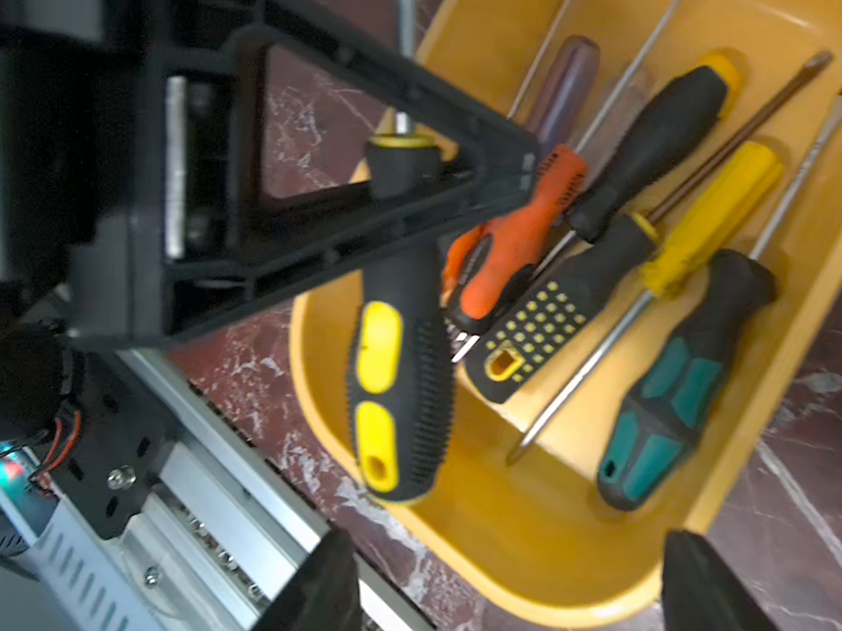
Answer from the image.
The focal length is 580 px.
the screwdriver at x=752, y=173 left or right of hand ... right
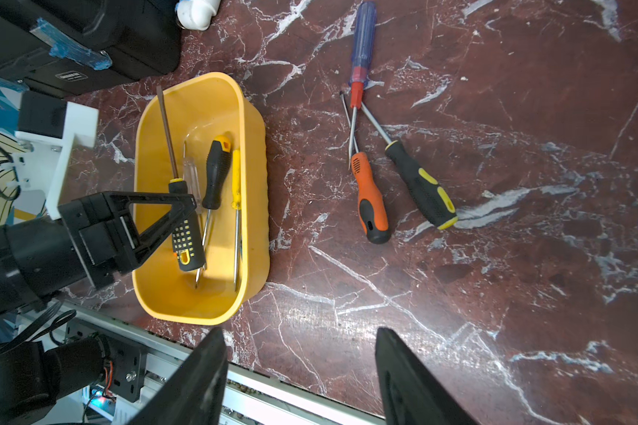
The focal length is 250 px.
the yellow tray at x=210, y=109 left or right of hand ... left
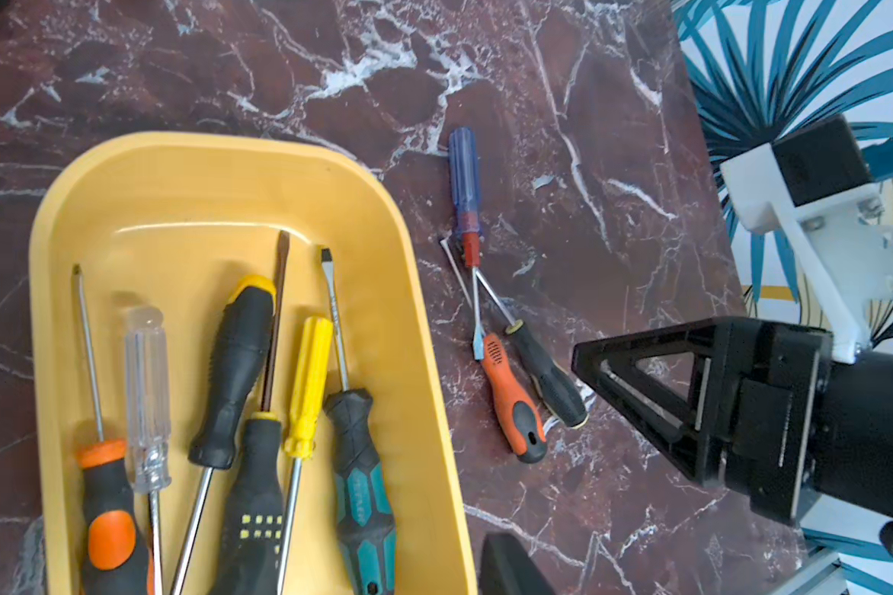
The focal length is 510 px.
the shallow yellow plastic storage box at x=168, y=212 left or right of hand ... left
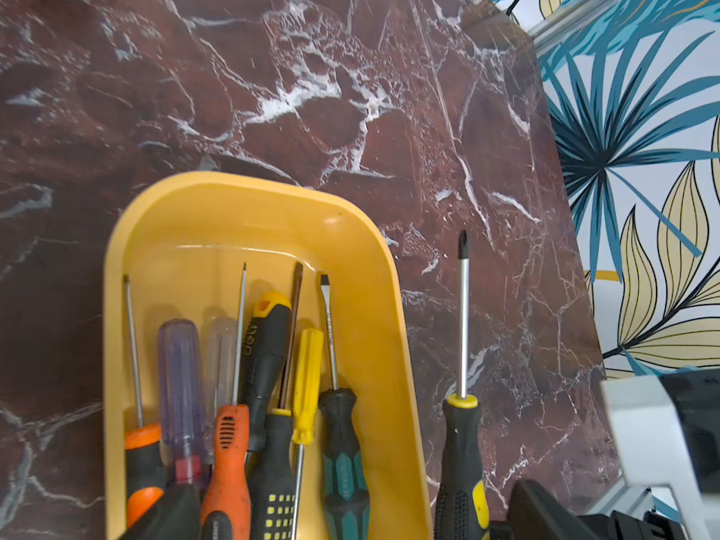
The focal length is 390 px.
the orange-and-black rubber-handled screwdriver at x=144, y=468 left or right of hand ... left
